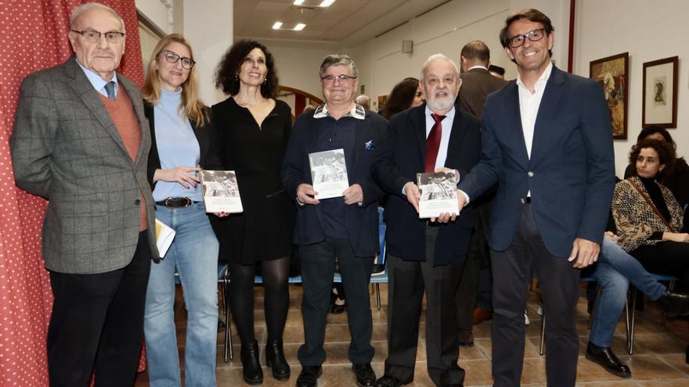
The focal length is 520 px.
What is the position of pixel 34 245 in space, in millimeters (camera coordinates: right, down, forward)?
(-1216, 203, 2025)

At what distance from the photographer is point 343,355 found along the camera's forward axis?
11.4 ft

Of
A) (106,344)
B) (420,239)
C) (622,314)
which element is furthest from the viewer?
(622,314)

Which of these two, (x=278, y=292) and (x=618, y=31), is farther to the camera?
(x=618, y=31)

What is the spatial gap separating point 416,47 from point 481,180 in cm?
881

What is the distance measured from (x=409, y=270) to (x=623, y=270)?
5.60 ft

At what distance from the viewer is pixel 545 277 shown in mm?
2398

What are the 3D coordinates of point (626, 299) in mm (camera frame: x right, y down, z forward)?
(1906, 714, 3482)

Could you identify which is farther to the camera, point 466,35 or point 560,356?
point 466,35

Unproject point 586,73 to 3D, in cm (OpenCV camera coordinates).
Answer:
(289, -144, 616)

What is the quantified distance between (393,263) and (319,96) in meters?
12.8

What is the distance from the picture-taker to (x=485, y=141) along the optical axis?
2600mm

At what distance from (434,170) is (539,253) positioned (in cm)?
63

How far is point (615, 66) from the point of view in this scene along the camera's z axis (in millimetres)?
5598

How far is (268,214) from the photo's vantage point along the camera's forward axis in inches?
110

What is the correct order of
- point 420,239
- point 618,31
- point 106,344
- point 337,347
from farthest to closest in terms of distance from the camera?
1. point 618,31
2. point 337,347
3. point 420,239
4. point 106,344

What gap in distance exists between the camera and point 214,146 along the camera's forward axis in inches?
103

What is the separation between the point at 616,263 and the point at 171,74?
306 cm

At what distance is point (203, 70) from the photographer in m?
6.31

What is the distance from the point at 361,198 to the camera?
2686 millimetres

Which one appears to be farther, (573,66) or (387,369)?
(573,66)

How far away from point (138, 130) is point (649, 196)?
363 centimetres

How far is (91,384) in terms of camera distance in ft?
8.27
